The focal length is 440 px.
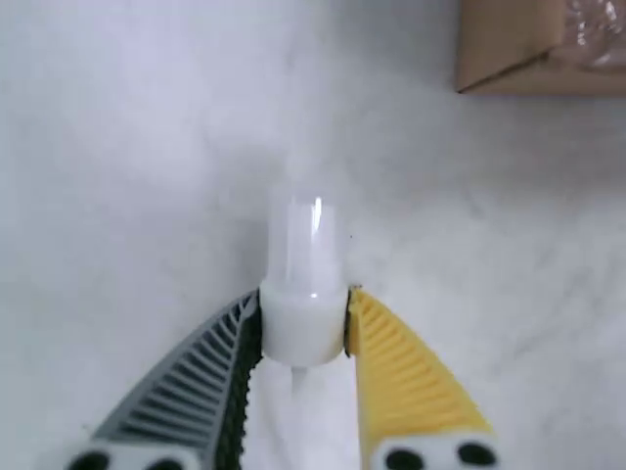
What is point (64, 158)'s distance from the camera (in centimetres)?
14.1

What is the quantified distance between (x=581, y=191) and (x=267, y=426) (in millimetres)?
125

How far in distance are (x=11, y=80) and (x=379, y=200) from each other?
0.400ft

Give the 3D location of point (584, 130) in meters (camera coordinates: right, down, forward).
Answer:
(0.082, -0.032, 0.134)

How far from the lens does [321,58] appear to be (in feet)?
0.44

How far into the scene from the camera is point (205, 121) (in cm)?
13.8

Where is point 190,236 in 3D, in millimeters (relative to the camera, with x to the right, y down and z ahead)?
(-40, 0, 142)

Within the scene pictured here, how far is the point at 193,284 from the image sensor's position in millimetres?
144

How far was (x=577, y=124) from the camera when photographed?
0.439ft

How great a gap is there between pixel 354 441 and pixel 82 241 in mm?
111

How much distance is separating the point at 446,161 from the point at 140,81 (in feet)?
0.32

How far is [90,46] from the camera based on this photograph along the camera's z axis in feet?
0.45

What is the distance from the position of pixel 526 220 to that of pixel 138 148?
0.12 metres

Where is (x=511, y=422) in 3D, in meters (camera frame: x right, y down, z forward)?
(0.065, 0.061, 0.145)

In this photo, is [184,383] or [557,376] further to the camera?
[557,376]

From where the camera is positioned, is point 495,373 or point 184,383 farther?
point 495,373

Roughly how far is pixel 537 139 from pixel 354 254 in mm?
65

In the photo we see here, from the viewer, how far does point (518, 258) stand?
13.9 centimetres

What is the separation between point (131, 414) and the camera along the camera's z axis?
0.277ft

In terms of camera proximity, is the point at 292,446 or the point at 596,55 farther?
the point at 292,446

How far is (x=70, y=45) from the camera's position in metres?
0.14
